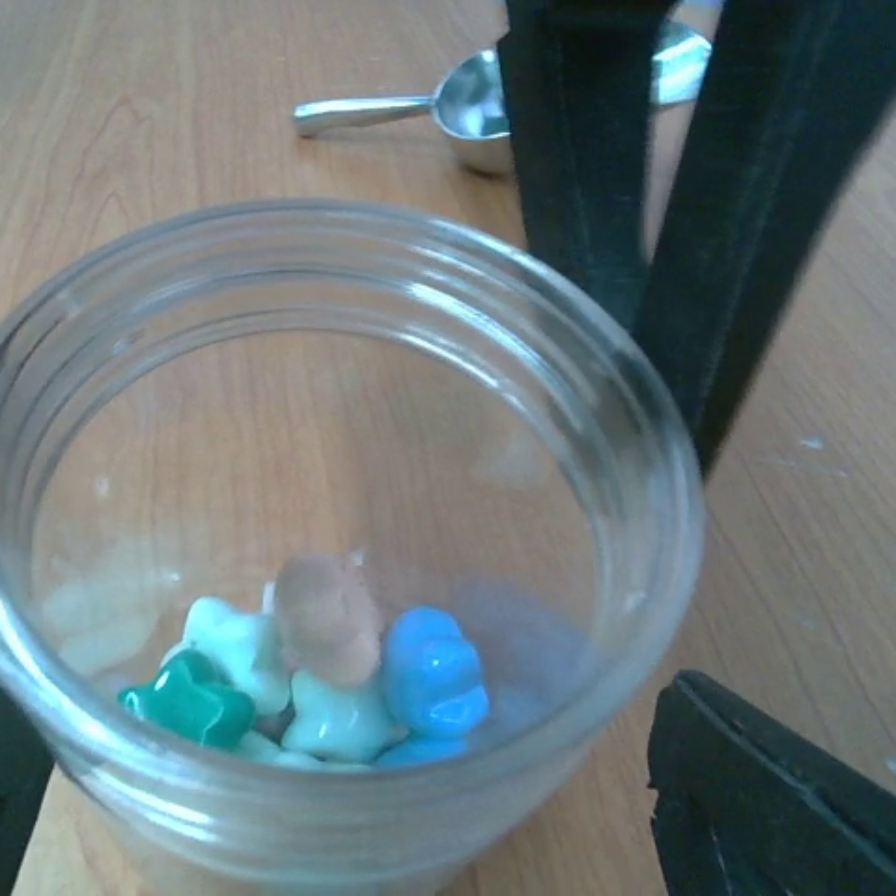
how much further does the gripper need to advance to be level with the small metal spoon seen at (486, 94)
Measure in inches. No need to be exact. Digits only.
12

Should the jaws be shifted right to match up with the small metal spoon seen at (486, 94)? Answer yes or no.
Yes

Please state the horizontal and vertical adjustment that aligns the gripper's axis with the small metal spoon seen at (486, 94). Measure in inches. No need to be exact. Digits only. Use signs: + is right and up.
[2, 3]

